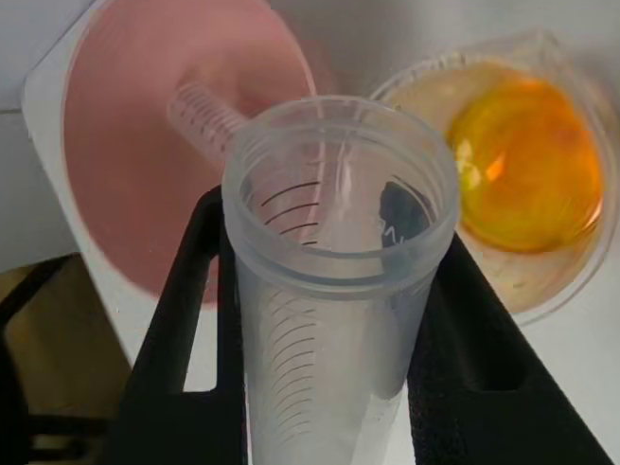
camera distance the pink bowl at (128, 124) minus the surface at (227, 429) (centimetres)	24.6
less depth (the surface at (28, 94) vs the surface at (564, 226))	surface at (564, 226)
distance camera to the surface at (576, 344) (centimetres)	27.4
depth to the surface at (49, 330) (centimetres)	171.2
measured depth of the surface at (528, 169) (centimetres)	26.8
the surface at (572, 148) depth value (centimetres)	25.9
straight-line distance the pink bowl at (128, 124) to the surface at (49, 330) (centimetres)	157.7
